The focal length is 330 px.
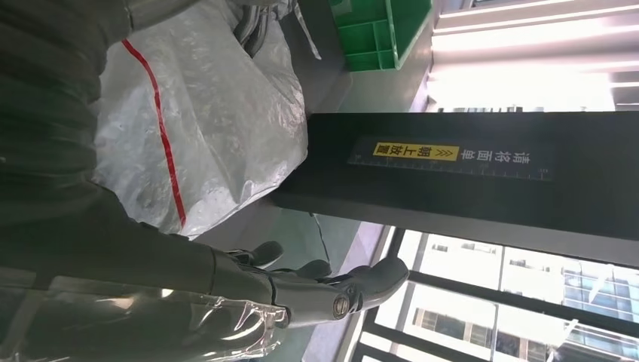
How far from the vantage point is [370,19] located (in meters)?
0.420

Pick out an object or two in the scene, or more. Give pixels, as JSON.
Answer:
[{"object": "package", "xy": [203, 113]}]
